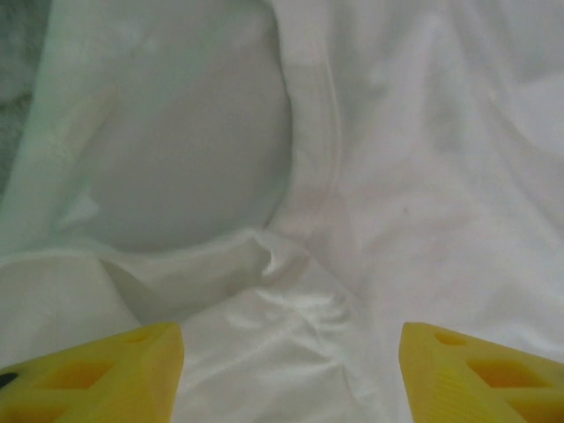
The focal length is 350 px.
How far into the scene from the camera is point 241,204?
0.14 m

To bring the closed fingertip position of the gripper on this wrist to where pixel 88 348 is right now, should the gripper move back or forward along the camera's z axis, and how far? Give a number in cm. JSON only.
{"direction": "back", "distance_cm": 1.8}

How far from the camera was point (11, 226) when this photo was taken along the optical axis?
12.2 cm

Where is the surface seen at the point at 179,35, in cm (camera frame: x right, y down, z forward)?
(-4.0, -6.6, 12.7)

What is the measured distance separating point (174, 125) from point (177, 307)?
0.07 meters

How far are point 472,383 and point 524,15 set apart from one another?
16.6 centimetres

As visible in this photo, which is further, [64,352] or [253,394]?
[253,394]

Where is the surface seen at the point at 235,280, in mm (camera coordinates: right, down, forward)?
(-20, 27, 138)

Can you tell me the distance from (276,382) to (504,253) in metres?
0.12

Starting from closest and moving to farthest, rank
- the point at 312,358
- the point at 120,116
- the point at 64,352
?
the point at 64,352 < the point at 120,116 < the point at 312,358

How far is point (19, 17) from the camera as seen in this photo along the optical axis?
11.8cm

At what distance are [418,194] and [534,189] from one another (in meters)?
0.06

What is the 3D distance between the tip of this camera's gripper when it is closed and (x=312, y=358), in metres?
0.06

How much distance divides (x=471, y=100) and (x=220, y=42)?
0.359 feet

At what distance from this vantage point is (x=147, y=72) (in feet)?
0.41

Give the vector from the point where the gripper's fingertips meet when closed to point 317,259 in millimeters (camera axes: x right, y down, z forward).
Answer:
(12, -15, 51)

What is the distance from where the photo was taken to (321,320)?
14.6 centimetres

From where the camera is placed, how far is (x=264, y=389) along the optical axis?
144mm

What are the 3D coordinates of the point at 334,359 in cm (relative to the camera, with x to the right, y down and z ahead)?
(2.1, 6.4, 14.8)

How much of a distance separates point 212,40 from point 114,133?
0.05 m

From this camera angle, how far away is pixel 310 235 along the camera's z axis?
142 mm

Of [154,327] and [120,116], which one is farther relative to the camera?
[120,116]

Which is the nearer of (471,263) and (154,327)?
(154,327)

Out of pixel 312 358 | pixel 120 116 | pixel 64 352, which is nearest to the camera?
pixel 64 352

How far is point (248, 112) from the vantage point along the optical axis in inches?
5.28

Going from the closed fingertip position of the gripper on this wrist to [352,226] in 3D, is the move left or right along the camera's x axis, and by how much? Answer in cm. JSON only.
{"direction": "right", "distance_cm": 2.7}

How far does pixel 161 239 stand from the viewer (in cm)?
13.2
